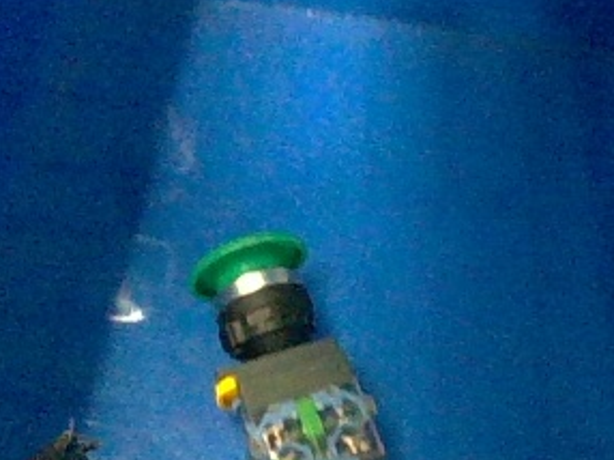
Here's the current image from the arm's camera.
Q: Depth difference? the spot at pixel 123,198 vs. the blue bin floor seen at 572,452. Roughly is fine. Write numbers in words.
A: Four centimetres
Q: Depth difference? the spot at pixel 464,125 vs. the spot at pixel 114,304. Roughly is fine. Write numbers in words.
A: Five centimetres
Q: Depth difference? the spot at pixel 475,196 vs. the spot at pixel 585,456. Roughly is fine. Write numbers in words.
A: Six centimetres
